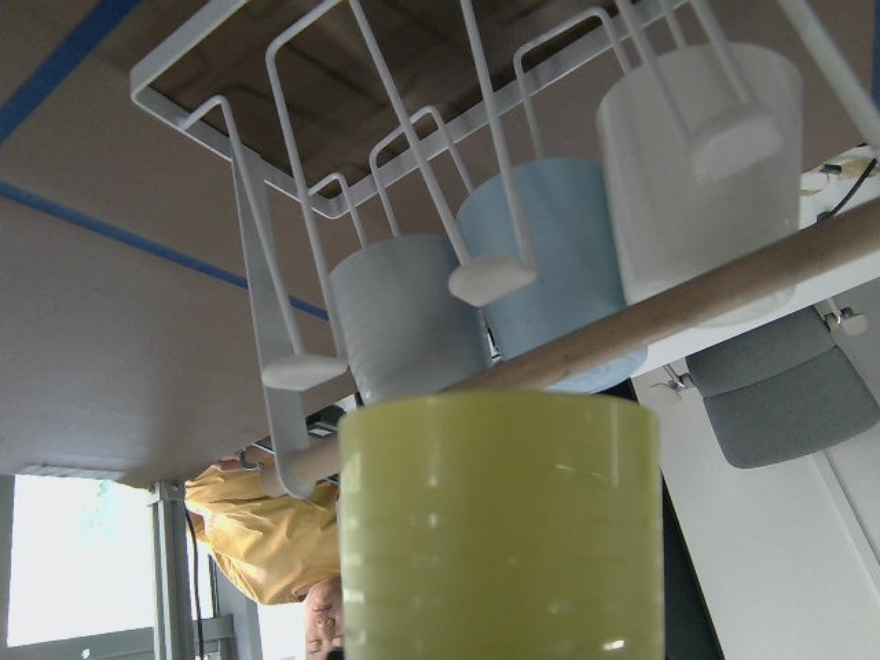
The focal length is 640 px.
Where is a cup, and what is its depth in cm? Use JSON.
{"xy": [499, 512], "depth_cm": 10.1}
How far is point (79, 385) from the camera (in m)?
0.504
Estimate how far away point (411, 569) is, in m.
0.105
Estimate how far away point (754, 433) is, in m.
1.959
